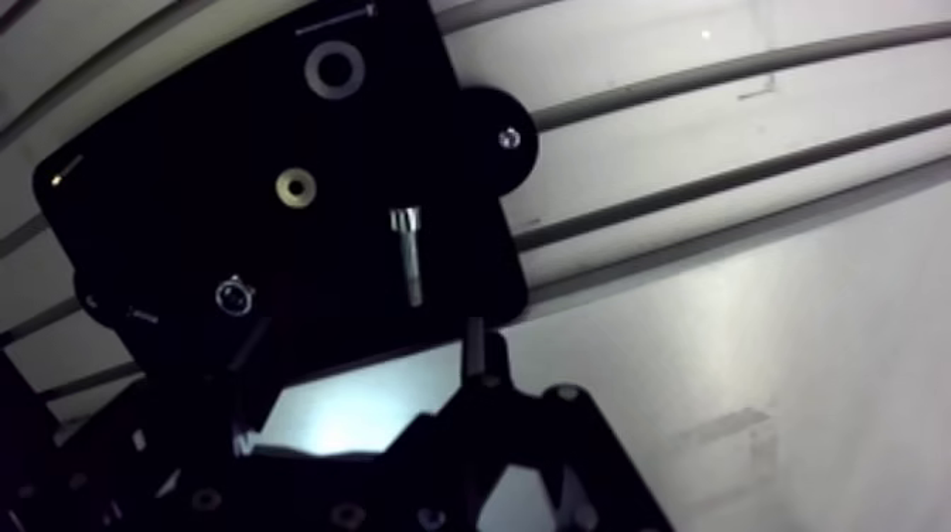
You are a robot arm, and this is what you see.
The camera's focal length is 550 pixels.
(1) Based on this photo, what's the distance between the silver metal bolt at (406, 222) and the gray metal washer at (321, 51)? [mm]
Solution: around 76 millimeters
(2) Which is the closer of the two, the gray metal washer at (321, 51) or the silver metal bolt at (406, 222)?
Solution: the gray metal washer
